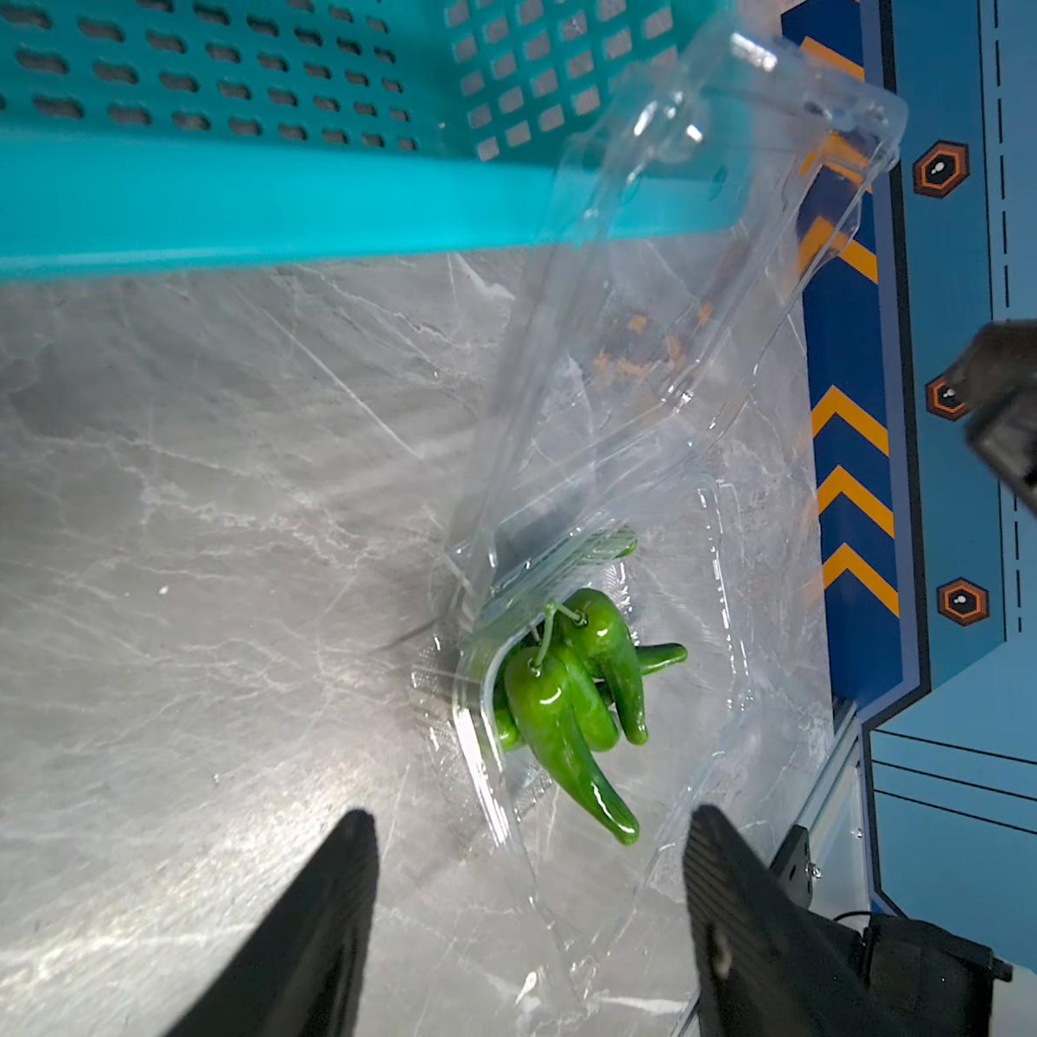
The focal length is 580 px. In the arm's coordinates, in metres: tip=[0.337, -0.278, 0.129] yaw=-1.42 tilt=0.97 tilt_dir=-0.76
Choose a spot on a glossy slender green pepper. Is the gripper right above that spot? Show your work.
Glossy slender green pepper: pixel (546, 689)
Going straight down, the gripper lands at: (246, 713)
Offset right in the image ≈ 0.098 m
Offset up in the image ≈ -0.006 m, ignoring height (the point only appears above the landing spot because of the viewpoint)
Image right, in the arm's axes = (cos(yaw), sin(yaw)) = (cos(-1.42), sin(-1.42)) = (0.150, -0.989)
Image up, in the arm's axes = (-sin(yaw), cos(yaw)) = (0.989, 0.150)
Move = offset right * image right + offset up * image up = 0.098 * (0.150, -0.989) + (-0.006) * (0.989, 0.150) = (0.009, -0.098) m
New position = tip + move = (0.337, -0.278) + (0.009, -0.098) = (0.346, -0.376) m
Distance to move = sqrt(0.009^2 + (-0.098)^2) = 0.098 m
Lined up (within 0.02 m)? 0.098 >= 0.02, so no
